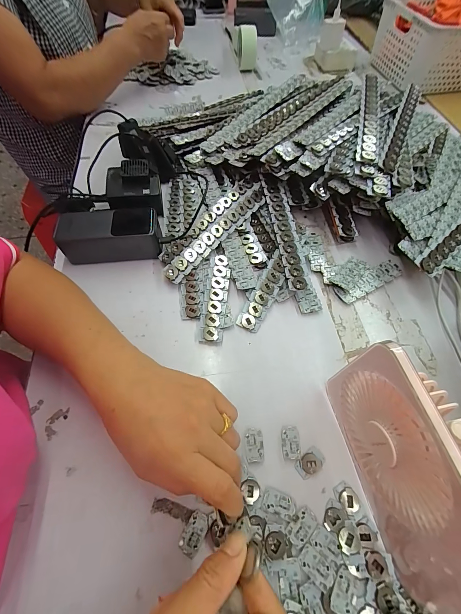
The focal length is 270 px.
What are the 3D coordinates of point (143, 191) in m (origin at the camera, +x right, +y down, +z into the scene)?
(-0.129, -0.171, 0.402)

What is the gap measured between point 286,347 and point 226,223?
7.81 inches

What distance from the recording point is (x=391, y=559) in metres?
0.228

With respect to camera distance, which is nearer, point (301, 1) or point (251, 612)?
point (251, 612)

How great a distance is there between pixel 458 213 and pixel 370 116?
0.193 meters

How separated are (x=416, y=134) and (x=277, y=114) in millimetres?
227

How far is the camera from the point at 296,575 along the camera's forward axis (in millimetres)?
223

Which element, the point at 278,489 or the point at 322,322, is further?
the point at 322,322

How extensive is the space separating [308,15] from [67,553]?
1.213 metres

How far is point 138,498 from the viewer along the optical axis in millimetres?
253

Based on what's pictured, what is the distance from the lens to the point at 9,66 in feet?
1.677

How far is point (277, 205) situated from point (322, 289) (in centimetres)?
14.0

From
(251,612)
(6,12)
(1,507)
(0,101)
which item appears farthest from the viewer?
(0,101)

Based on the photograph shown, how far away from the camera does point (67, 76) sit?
1.791ft

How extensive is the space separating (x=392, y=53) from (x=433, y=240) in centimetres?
63.8

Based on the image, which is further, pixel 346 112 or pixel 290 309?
pixel 346 112

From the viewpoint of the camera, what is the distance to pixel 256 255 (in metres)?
0.385

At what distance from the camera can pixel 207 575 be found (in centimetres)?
17.0

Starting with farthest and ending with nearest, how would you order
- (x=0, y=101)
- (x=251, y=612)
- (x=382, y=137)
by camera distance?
(x=0, y=101) → (x=382, y=137) → (x=251, y=612)

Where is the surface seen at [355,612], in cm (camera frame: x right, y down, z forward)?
(10.0, 24.4, 21.2)

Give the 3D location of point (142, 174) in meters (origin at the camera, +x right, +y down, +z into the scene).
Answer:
(-0.131, -0.197, 0.404)

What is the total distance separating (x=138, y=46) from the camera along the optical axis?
615 mm

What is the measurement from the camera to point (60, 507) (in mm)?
249
